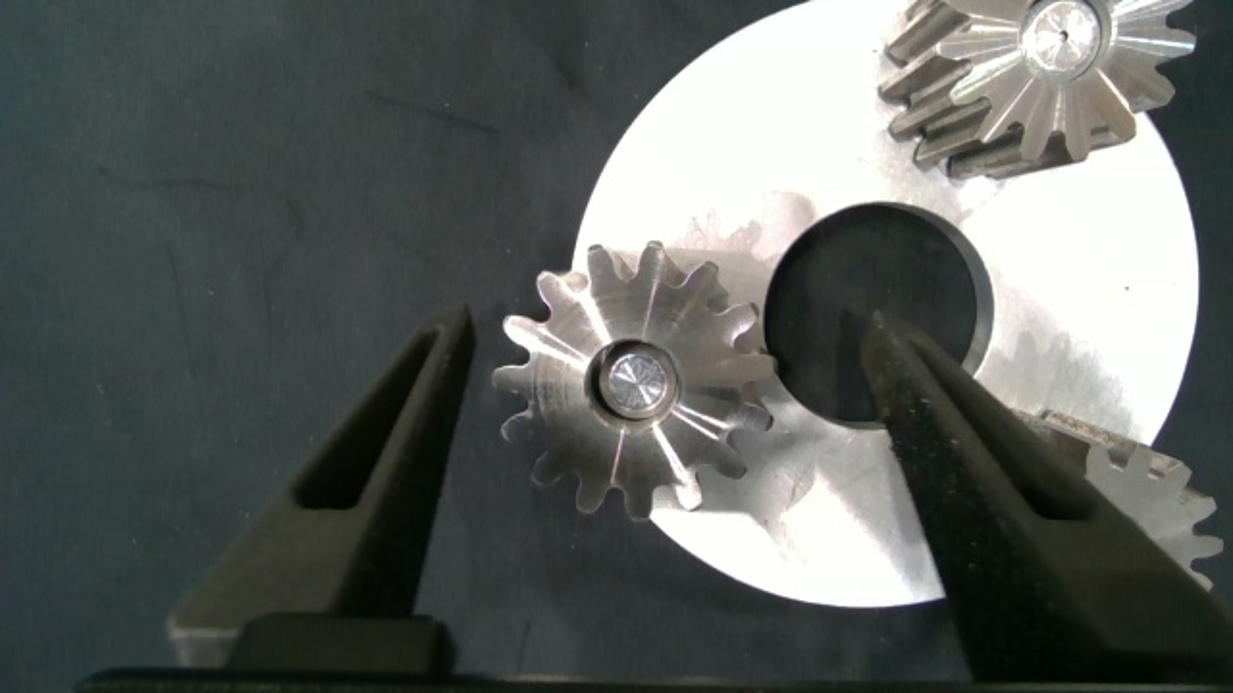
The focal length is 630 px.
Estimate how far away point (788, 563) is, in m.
0.153
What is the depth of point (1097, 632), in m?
0.064
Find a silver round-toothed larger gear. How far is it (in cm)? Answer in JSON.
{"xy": [630, 382], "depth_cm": 11.3}
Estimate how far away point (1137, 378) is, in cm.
14.2
